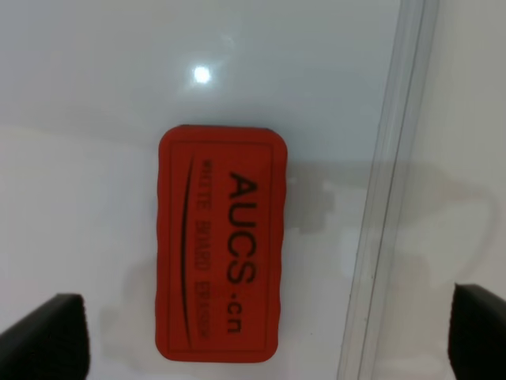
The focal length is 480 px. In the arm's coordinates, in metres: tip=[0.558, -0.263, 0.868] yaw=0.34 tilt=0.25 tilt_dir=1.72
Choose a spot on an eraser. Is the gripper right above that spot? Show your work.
Eraser: at (220, 241)
Going straight down, the gripper lands at: (241, 222)
Error right in the image: about -0.009 m
Error up in the image: about -0.008 m
Image right, in the arm's axes = (cos(yaw), sin(yaw)) = (cos(0.34), sin(0.34)) = (0.943, 0.333)
Image up, in the arm's axes = (-sin(yaw), cos(yaw)) = (-0.333, 0.943)
Move = error right * image right + error up * image up = -0.009 * (0.943, 0.333) + (-0.008) * (-0.333, 0.943) = (-0.006, -0.011) m
Goal = tip + move = (0.558, -0.263) + (-0.006, -0.011) = (0.552, -0.274) m
Distance to move = sqrt((-0.006)^2 + (-0.011)^2) = 0.013 m
Lined up (within 0.02 m)? 0.013 < 0.02, so yes
